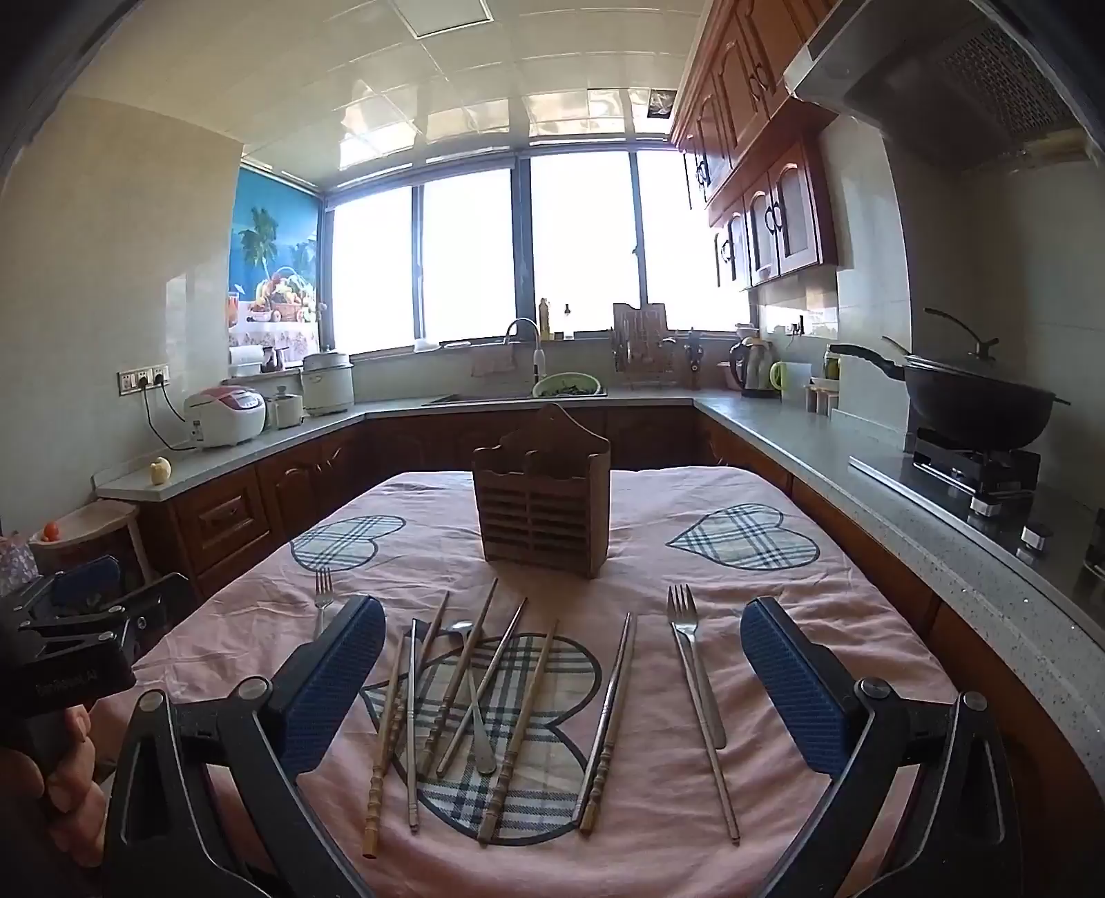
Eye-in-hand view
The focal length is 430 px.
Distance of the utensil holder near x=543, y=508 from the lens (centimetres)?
47.1 cm
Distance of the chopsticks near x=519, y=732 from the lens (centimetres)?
25.6 cm
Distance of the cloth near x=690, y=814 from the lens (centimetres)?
18.2 cm
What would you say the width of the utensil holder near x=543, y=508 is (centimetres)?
15.9 cm
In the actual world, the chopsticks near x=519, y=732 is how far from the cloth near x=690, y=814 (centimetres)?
13.1 cm
